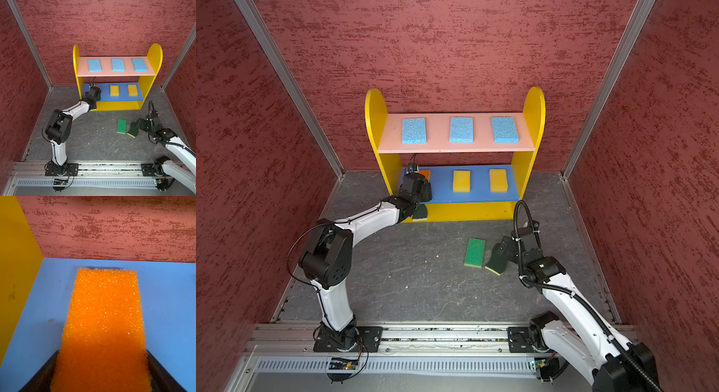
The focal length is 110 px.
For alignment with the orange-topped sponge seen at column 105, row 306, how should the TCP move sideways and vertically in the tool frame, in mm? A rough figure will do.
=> Right by 5 mm / up by 31 mm.
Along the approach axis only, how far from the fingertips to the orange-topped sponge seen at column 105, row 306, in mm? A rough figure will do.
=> Approx. 25 mm.
